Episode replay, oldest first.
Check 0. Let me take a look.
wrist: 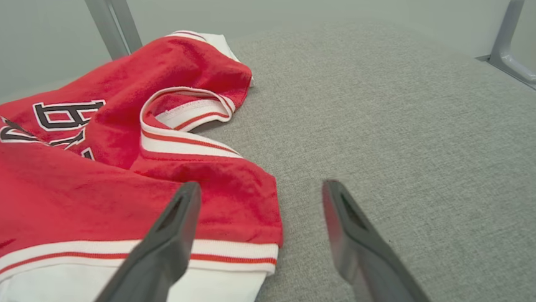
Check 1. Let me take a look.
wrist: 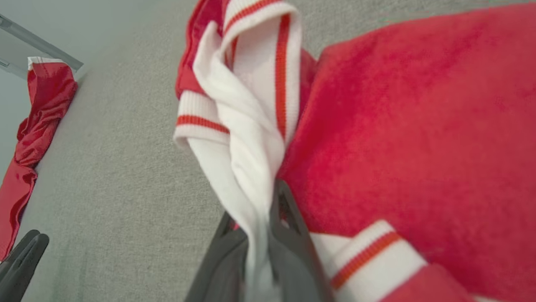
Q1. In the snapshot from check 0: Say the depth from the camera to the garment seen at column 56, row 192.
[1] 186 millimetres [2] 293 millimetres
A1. 1

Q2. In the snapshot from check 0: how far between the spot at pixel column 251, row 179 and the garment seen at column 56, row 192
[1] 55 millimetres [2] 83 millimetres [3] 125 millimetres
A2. 3

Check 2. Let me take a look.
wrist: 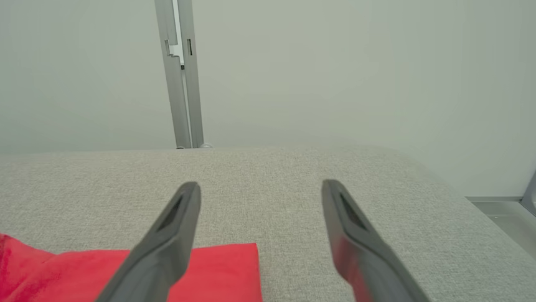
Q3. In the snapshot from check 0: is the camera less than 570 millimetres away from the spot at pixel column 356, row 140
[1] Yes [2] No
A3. 1

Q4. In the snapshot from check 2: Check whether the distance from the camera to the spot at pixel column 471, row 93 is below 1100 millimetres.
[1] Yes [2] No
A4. 1

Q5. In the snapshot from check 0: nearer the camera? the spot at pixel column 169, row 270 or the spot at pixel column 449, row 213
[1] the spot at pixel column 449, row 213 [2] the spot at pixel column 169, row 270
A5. 2

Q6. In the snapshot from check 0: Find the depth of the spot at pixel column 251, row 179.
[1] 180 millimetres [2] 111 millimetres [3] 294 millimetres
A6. 1

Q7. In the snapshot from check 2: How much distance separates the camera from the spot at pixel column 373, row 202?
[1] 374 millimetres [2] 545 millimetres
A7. 1

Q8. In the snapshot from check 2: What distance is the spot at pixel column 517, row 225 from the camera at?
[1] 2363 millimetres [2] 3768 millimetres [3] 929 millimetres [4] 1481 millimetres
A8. 3

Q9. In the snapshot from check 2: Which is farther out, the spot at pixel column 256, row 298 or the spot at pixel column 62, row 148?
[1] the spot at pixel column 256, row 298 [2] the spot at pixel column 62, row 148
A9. 2

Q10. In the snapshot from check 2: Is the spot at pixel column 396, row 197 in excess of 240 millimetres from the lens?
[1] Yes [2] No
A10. 1

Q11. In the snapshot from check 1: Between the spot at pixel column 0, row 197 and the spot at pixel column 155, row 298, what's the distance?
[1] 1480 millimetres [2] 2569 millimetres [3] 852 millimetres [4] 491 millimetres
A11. 4

